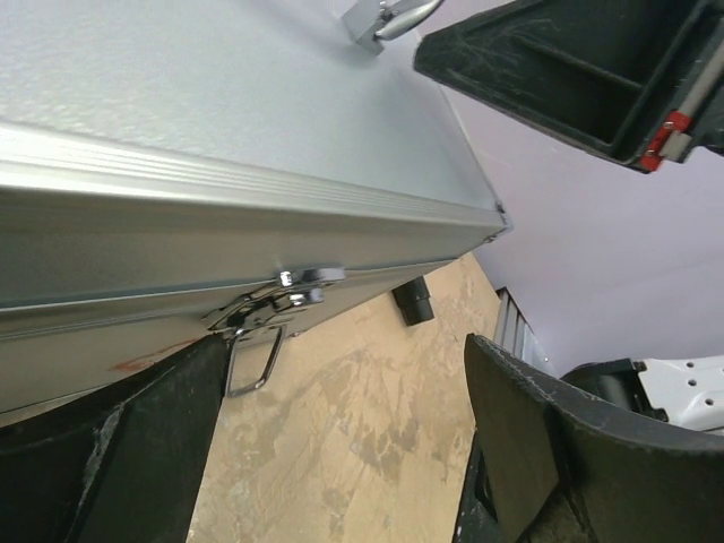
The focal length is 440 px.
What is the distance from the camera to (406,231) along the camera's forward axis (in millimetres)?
139

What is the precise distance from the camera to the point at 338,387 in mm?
316

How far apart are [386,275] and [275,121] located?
0.344ft

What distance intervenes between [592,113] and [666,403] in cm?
32.1

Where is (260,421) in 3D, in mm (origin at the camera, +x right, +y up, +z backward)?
(-62, -83, -251)

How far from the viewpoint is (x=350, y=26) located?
0.156 meters

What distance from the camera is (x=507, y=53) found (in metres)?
0.161

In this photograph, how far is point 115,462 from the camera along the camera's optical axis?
82 mm

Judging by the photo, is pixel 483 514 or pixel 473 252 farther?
pixel 473 252

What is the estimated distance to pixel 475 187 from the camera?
0.198 metres

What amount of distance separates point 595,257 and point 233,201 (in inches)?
27.15

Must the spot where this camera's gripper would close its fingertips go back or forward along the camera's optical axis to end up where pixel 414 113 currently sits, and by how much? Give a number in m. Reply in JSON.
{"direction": "forward", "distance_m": 0.027}

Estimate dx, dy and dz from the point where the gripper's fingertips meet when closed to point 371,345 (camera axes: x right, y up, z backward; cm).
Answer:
(1.0, -3.4, -22.1)

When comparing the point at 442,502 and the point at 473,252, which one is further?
the point at 473,252

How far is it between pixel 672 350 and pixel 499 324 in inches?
11.14

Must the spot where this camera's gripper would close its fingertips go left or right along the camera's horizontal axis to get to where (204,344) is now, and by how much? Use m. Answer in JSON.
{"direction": "left", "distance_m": 0.042}

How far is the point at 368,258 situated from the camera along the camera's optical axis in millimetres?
150

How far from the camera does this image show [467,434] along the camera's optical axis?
0.438 metres

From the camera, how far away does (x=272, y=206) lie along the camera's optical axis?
0.274 ft

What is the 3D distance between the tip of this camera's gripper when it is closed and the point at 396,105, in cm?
9.0

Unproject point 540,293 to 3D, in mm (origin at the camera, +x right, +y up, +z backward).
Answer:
(277, -30, -713)

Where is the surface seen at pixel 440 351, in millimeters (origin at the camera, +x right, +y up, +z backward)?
(75, -80, -466)

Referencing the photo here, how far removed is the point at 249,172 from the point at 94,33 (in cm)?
3.1

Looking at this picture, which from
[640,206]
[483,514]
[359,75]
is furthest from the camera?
[640,206]

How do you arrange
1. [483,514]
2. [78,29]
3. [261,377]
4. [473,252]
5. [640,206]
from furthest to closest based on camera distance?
[473,252] > [640,206] > [483,514] > [261,377] > [78,29]

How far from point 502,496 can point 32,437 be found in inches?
4.07
